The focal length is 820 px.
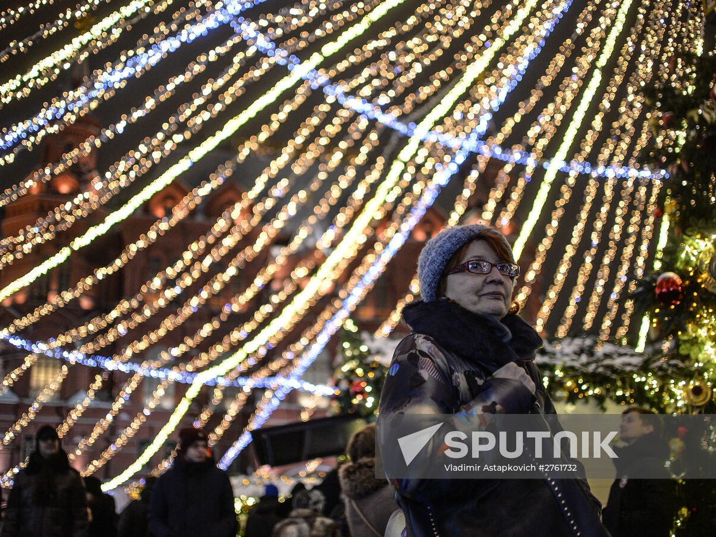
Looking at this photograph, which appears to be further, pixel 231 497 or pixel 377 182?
pixel 377 182

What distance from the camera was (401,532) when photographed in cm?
261

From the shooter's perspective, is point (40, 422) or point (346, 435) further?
point (40, 422)

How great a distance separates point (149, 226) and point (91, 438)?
48.4ft

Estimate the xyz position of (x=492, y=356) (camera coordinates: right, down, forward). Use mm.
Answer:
(404, 264, 2462)

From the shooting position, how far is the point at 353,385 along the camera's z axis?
31.6 feet

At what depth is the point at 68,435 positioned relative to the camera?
28826mm

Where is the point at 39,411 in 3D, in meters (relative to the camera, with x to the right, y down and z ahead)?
(-12.03, 5.40, 30.69)

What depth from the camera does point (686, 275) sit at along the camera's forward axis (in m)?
5.28

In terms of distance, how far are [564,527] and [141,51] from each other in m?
6.30

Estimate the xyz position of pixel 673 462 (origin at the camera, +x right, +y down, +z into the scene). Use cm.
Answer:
(218, 133, 567)

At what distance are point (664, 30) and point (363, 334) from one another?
194 inches

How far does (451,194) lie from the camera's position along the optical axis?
38512mm

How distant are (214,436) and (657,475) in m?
25.4

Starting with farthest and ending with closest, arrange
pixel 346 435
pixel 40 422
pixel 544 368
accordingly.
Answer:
pixel 40 422 > pixel 346 435 > pixel 544 368

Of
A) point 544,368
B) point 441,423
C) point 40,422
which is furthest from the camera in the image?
point 40,422

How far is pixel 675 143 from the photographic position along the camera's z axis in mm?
6183

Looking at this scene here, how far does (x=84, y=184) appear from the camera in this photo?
34011 millimetres

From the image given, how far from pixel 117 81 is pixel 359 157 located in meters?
3.87

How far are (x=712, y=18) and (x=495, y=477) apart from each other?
480 cm

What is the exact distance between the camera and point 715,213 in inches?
203

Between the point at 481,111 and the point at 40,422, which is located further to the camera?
the point at 40,422

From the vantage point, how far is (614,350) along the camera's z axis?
729 centimetres
